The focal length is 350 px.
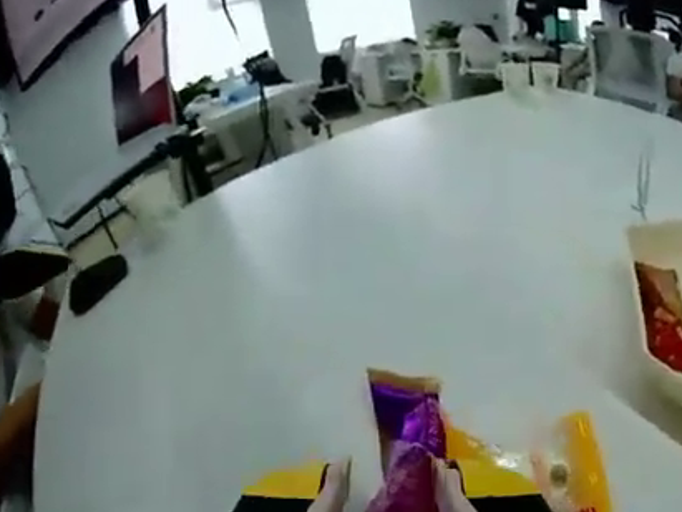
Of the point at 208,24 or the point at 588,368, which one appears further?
the point at 208,24

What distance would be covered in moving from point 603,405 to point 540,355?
0.219ft

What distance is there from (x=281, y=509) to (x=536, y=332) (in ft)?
0.80

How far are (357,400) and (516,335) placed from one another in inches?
5.50

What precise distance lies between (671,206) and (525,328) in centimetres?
29.4

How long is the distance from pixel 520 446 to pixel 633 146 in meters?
0.69

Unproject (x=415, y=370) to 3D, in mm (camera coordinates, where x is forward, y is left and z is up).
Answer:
(268, -59, -92)

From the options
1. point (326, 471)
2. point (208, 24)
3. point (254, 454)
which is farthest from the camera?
point (208, 24)

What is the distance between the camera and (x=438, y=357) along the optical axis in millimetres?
270

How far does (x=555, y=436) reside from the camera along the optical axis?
6.25 inches

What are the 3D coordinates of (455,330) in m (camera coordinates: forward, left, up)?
(0.290, -0.099, -0.065)

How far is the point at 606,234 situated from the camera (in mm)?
309

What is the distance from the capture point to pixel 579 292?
0.833 ft

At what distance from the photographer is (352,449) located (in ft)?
0.73

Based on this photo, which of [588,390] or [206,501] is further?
[206,501]

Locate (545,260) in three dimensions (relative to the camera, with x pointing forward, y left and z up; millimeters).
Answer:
(317, -207, -1)

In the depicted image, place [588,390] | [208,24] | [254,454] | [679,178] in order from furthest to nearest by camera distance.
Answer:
1. [208,24]
2. [679,178]
3. [254,454]
4. [588,390]

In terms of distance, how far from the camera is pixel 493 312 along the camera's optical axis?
0.944 ft

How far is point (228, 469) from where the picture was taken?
0.25 metres

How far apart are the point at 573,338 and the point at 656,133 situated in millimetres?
735

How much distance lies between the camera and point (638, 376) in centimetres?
16.0

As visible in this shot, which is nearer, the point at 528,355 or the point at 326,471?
the point at 326,471

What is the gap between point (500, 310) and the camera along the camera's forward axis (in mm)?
285
